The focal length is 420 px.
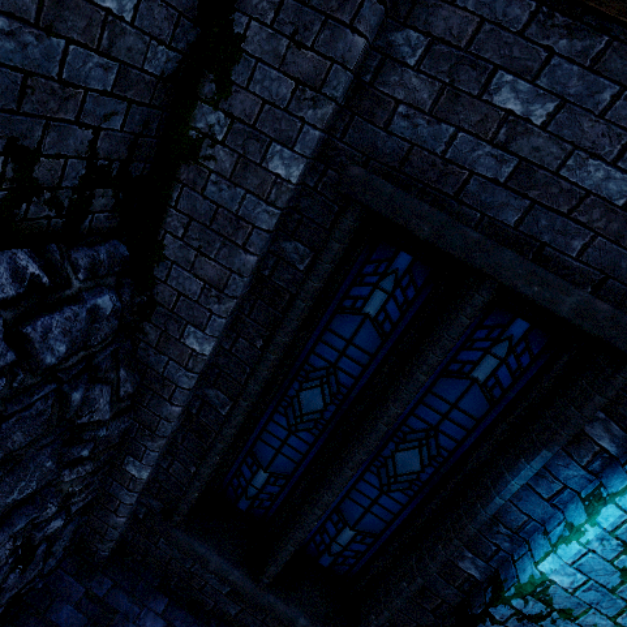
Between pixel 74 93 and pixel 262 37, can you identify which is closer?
pixel 74 93

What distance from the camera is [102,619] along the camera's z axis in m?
3.93

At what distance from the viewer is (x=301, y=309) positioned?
313cm

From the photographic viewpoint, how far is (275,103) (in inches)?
101

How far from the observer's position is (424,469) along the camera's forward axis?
12.6 feet

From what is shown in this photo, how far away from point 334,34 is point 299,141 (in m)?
0.62

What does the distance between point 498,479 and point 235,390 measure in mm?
2158

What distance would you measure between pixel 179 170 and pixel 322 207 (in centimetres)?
105

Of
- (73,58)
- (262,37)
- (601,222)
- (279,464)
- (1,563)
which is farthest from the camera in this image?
(279,464)

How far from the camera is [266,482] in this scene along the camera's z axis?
428cm

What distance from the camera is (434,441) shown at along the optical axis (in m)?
3.75

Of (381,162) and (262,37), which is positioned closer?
(262,37)

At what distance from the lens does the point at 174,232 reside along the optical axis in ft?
9.74

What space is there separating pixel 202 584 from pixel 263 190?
4085mm

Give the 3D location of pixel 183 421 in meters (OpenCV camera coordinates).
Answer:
(-1.22, 0.99, 3.83)

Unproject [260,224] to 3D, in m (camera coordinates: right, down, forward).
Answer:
(-0.38, -0.62, 2.82)

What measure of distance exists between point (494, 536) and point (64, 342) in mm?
3499

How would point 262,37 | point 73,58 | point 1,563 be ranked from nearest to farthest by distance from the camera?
1. point 73,58
2. point 262,37
3. point 1,563

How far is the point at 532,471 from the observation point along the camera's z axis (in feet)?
10.3

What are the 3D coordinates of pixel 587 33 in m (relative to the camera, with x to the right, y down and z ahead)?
(1.52, -1.58, 2.40)

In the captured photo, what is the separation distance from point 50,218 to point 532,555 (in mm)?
4069

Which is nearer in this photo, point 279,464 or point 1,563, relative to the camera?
point 1,563

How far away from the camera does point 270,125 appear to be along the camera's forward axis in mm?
2610
